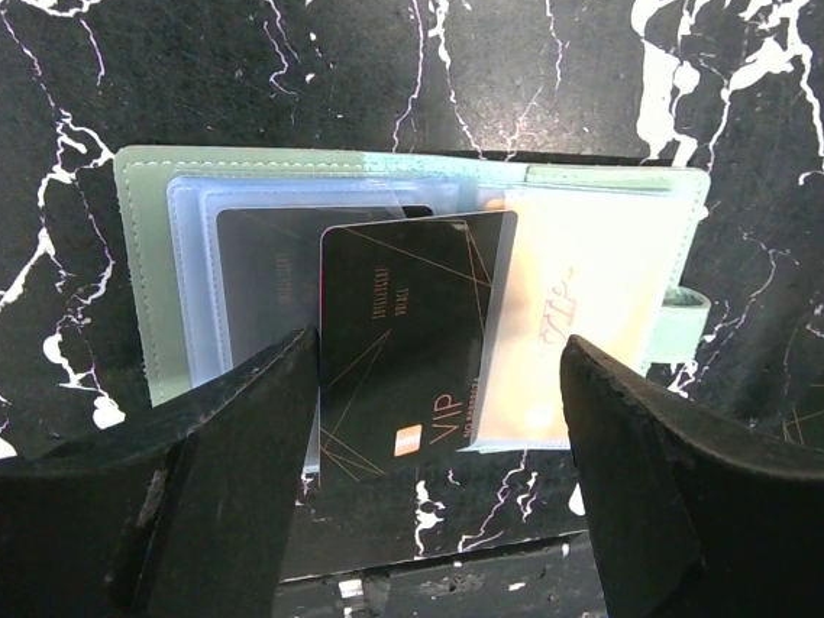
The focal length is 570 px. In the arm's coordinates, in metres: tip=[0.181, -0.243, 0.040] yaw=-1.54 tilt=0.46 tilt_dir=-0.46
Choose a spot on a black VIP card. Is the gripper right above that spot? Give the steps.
Black VIP card: at (407, 284)
Spot straight below the gripper: (431, 332)
Offset right in the image ≈ -0.007 m
Offset up in the image ≈ 0.016 m
Image right, in the arm's axes = (cos(yaw), sin(yaw)) = (cos(-1.54), sin(-1.54)) = (0.031, -1.000)
Image up, in the arm's axes = (-sin(yaw), cos(yaw)) = (1.000, 0.031)
Move = offset right · image right + offset up · image up = -0.007 · (0.031, -1.000) + 0.016 · (1.000, 0.031) = (0.016, 0.007) m
New position = tip + move = (0.181, -0.243) + (0.016, 0.007) = (0.197, -0.236) m
Length of the move = √(0.016² + 0.007²) = 0.017 m
Lined up (within 0.02 m)? 0.017 < 0.02, so yes
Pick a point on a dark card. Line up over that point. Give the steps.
Dark card: at (270, 245)
Spot straight below the gripper: (431, 332)
Offset right in the image ≈ -0.039 m
Offset up in the image ≈ 0.027 m
Image right, in the arm's axes = (cos(yaw), sin(yaw)) = (cos(-1.54), sin(-1.54)) = (0.031, -1.000)
Image up, in the arm's axes = (-sin(yaw), cos(yaw)) = (1.000, 0.031)
Move = offset right · image right + offset up · image up = -0.039 · (0.031, -1.000) + 0.027 · (1.000, 0.031) = (0.026, 0.040) m
New position = tip + move = (0.181, -0.243) + (0.026, 0.040) = (0.207, -0.203) m
Length of the move = √(0.026² + 0.040²) = 0.048 m
Lined up to begin with (within 0.02 m)? 0.048 ≥ 0.02, so no
